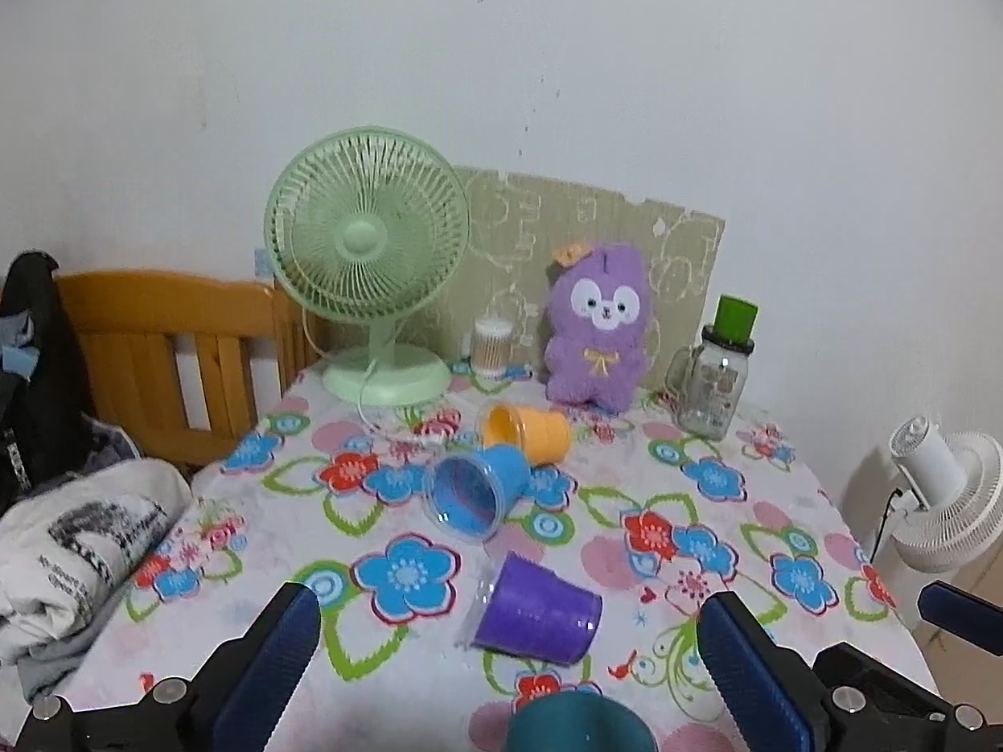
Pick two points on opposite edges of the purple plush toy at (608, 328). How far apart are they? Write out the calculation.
Actual span ≈ 12.5 cm
Endpoints: (552, 325), (645, 330)
Span in the image = √((645 − 552)² + (330 − 325)²) = 93 px
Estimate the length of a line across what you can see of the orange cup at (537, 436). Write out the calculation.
Actual span ≈ 9.6 cm
Endpoints: (479, 428), (571, 442)
Span in the image = √((571 − 479)² + (442 − 428)²) = 93 px
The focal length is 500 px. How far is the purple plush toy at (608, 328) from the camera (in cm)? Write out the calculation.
Distance from the camera = focal length × actual span ÷ span in the image = 500 × 12.5 ÷ 93 = 67.2 cm
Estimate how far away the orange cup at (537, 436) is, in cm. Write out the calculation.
Distance from the camera = focal length × actual span ÷ span in the image = 500 × 9.6 ÷ 93 = 51.6 cm
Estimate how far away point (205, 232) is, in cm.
63.0
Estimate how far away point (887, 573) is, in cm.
87.7
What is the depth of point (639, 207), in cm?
61.4
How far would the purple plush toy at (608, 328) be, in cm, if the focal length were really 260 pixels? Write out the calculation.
Distance from the camera = focal length × actual span ÷ span in the image = 260 × 12.5 ÷ 93 = 34.9 cm
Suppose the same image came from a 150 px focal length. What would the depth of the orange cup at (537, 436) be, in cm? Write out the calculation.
Distance from the camera = focal length × actual span ÷ span in the image = 150 × 9.6 ÷ 93 = 15.5 cm
